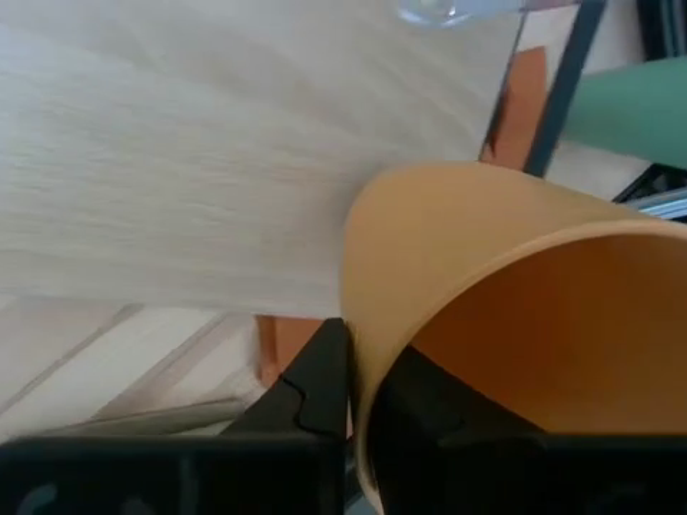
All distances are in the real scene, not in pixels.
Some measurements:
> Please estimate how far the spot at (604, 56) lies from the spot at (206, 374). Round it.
About 17 inches apart.
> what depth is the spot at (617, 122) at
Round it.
Close to 15 inches.
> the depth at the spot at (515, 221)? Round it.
Maybe 3 inches.
